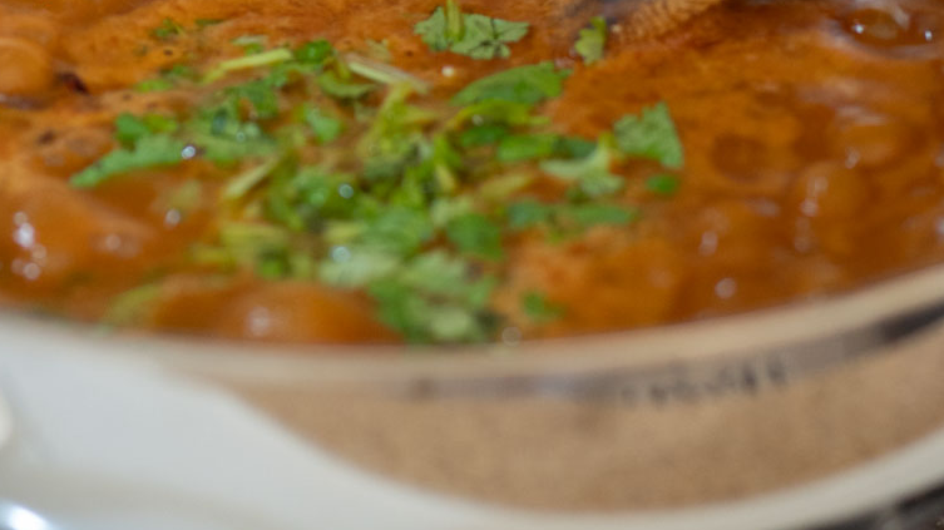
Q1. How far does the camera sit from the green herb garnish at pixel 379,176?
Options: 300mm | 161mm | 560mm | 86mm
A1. 560mm

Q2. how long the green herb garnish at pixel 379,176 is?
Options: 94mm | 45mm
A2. 94mm

